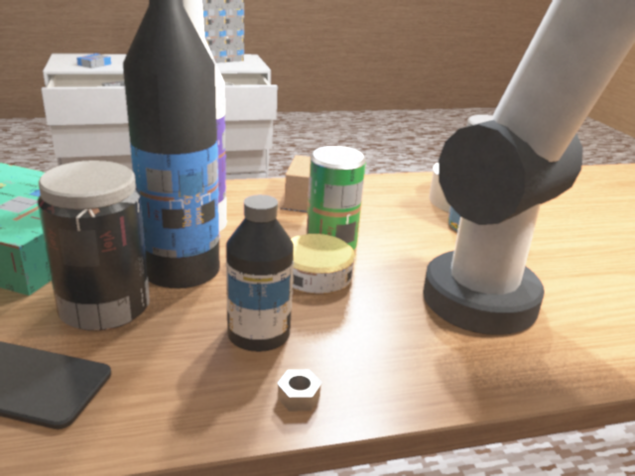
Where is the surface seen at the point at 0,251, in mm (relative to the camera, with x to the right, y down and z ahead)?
(-323, 14, 606)

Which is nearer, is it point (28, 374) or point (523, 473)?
point (28, 374)

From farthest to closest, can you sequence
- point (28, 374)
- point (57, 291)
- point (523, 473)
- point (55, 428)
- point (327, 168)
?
point (523, 473), point (327, 168), point (57, 291), point (28, 374), point (55, 428)

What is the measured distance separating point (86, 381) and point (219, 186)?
0.31m

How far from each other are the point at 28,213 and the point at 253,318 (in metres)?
0.30

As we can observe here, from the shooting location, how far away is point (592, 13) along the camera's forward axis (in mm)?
454

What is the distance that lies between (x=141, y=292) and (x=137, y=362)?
0.08 m

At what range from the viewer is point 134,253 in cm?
56.2

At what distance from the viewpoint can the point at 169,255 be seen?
2.066 ft

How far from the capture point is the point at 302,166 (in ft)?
2.78

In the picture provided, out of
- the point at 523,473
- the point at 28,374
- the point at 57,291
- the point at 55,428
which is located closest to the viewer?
the point at 55,428

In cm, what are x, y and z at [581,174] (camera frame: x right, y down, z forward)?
(46.1, -11.2, 103.7)

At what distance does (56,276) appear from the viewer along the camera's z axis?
0.55 metres

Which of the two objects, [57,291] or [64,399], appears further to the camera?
[57,291]

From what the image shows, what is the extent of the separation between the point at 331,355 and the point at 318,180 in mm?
216

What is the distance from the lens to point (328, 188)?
68.5cm

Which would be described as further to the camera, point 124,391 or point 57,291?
point 57,291

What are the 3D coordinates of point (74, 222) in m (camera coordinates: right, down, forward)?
(-0.210, -0.013, 0.515)

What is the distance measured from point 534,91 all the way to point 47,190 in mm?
426

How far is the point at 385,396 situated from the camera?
0.52 meters

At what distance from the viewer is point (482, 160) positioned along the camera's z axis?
54.5cm

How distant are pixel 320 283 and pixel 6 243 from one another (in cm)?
32.3

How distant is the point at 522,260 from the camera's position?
603mm
